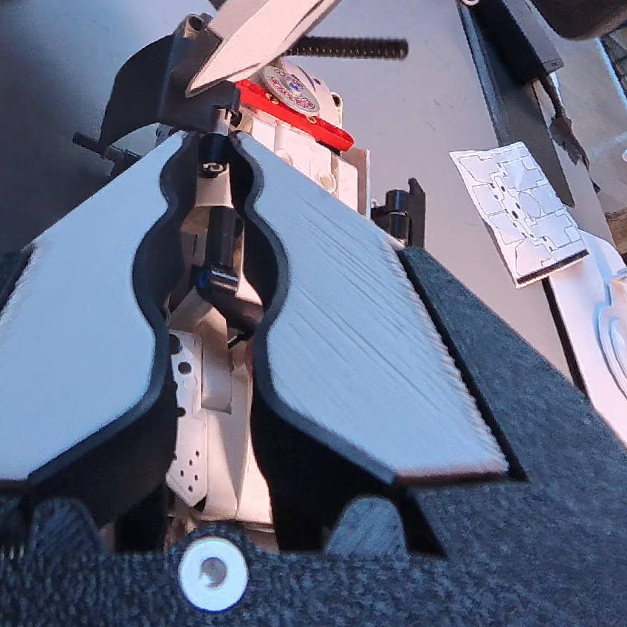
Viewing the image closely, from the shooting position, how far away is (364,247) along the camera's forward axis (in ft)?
0.323

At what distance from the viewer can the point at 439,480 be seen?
7.2 cm

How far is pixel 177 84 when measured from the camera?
5.30 inches

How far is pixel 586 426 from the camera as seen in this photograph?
3.10 inches

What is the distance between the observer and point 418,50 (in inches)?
18.24

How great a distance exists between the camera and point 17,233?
19.0cm

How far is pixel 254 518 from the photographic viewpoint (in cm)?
14.7

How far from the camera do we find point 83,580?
2.14 inches

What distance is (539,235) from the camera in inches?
19.00
